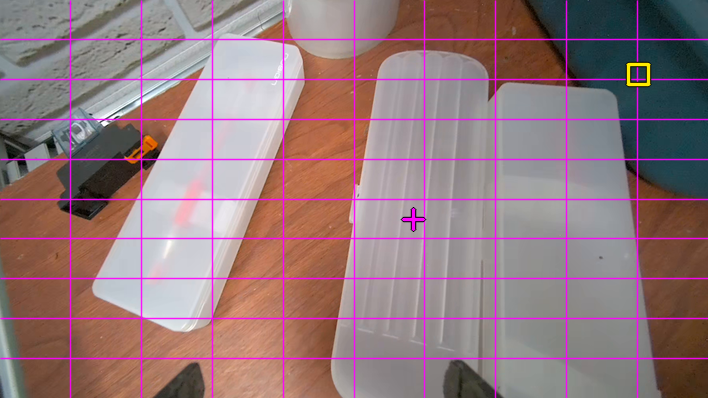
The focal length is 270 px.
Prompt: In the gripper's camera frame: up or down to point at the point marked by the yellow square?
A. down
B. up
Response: B

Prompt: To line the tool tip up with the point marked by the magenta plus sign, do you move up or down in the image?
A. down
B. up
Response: B

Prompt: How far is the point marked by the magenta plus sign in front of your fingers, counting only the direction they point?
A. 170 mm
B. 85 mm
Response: B

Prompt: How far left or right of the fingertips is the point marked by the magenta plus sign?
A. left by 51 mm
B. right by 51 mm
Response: B

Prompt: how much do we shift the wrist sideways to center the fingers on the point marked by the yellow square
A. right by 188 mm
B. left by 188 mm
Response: A

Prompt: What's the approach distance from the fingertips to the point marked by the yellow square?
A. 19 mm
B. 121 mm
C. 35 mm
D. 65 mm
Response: B

